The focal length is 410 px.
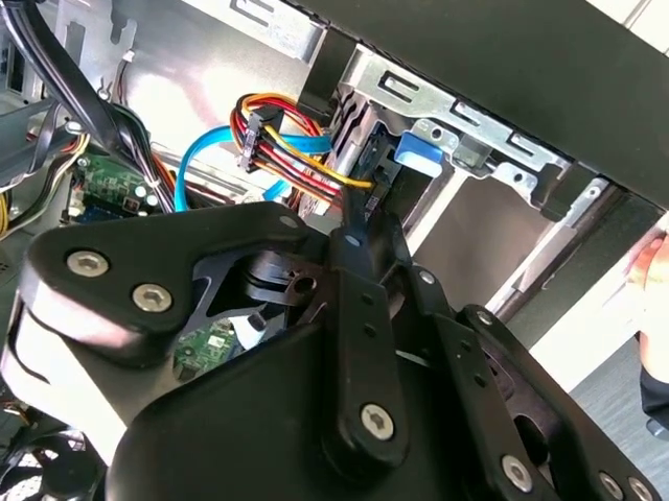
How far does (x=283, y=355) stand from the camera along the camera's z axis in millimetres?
77

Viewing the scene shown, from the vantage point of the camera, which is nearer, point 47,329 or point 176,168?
point 47,329

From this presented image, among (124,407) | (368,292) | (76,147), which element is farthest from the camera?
(76,147)

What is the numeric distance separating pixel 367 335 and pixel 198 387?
0.109ft

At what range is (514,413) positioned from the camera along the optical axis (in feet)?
0.329

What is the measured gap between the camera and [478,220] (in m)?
0.240

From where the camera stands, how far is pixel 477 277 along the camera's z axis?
0.221 meters

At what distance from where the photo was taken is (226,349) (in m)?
0.385

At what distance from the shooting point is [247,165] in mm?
148

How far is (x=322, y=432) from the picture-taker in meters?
0.065

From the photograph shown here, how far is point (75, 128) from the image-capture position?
24.6 cm

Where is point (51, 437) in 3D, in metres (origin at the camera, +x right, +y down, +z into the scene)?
(-0.232, 0.156, 0.336)

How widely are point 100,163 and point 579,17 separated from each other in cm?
29.4

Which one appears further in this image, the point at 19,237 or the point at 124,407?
the point at 19,237

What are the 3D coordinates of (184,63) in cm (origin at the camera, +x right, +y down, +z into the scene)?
(-9.9, -12.3, 27.2)

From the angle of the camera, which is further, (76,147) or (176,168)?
(176,168)

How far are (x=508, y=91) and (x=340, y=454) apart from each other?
11.0 cm

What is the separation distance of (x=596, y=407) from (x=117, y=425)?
213.3 centimetres

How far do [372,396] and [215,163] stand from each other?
27.0 cm

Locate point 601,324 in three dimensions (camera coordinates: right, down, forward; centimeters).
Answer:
(26.1, 7.4, 39.8)

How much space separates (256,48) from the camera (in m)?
0.268

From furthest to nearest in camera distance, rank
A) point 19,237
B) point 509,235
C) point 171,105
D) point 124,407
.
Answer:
1. point 19,237
2. point 171,105
3. point 509,235
4. point 124,407

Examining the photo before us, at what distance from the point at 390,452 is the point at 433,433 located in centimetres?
1.8
